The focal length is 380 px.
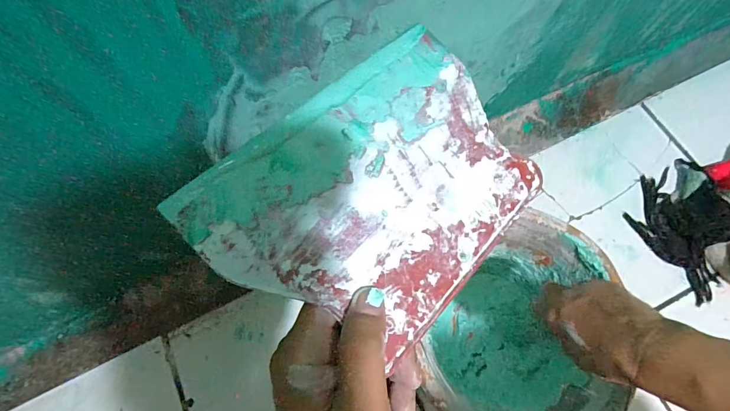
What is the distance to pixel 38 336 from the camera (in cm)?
56.1

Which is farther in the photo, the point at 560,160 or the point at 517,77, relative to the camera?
the point at 560,160

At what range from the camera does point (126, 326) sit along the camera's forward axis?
60.5cm

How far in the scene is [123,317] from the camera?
599mm

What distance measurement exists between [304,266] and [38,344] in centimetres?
61.3

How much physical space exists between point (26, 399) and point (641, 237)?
98.4cm

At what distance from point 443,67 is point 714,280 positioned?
1.993 ft

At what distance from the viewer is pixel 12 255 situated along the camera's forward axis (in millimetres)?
459

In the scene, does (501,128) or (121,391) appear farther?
(501,128)

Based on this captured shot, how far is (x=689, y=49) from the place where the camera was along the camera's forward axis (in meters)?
0.75

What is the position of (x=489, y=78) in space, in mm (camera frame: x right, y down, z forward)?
(173, -177, 531)

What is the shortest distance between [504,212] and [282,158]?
0.473 ft

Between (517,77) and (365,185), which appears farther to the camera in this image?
(517,77)

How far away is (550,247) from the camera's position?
0.47 m

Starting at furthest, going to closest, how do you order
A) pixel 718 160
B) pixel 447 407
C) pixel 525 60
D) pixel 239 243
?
pixel 718 160, pixel 525 60, pixel 447 407, pixel 239 243

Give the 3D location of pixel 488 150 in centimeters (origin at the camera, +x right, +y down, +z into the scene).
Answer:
(8.3, -3.7, 25.7)

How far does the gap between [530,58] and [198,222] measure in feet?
1.72

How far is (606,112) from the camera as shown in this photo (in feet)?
2.29

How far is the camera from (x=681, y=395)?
0.859 ft

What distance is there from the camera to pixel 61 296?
1.754 ft

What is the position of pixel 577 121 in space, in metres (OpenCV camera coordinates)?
(0.388, -0.153, 0.693)

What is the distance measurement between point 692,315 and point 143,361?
2.711 feet

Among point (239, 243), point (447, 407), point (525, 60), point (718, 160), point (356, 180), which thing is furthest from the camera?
point (718, 160)
